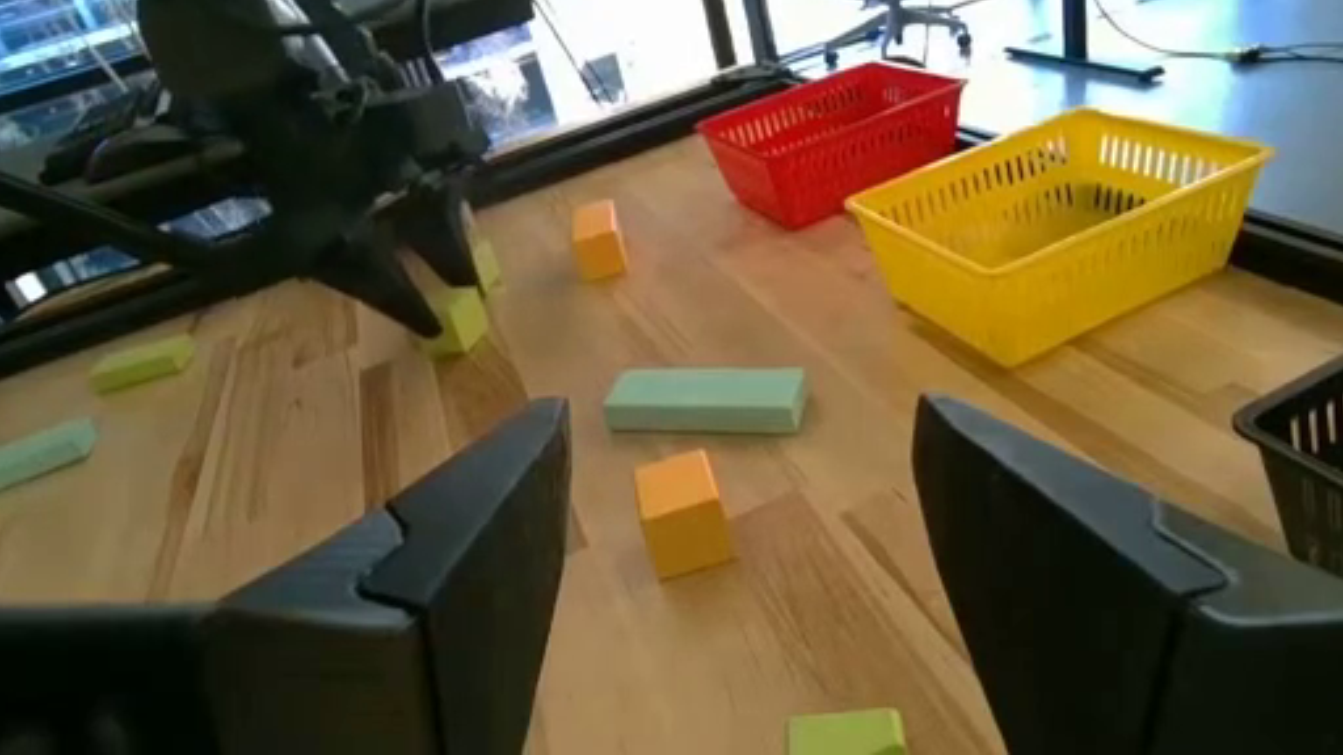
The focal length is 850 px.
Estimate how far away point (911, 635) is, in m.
0.262
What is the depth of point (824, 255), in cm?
50.0
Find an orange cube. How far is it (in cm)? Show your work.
Location: (683, 509)
Edges: (666, 459), (697, 570)
Size in the image = sqrt((697 - 666)**2 + (570 - 459)**2) = 115 px
Physical size ~ 4.1 cm
Depth = focal length * physical size / size in the image = 850 * 4.1 / 115 = 30.3 cm
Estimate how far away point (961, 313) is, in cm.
37.2
